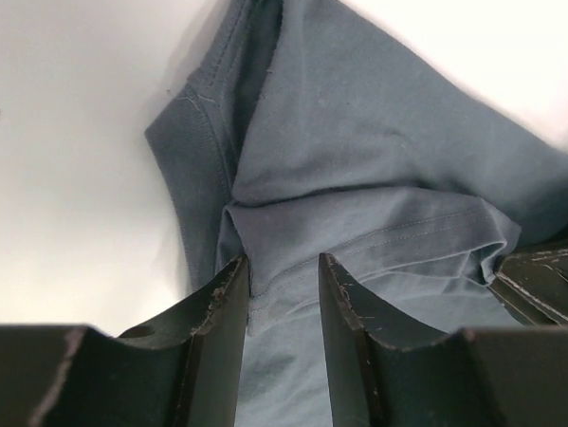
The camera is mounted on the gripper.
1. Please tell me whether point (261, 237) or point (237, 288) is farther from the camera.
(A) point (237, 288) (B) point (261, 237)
B
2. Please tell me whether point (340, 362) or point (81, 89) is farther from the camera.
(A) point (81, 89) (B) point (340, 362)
A
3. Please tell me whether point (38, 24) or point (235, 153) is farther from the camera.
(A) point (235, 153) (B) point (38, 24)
A
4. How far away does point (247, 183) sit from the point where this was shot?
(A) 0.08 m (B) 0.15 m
B
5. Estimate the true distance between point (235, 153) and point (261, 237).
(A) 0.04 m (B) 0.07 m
A
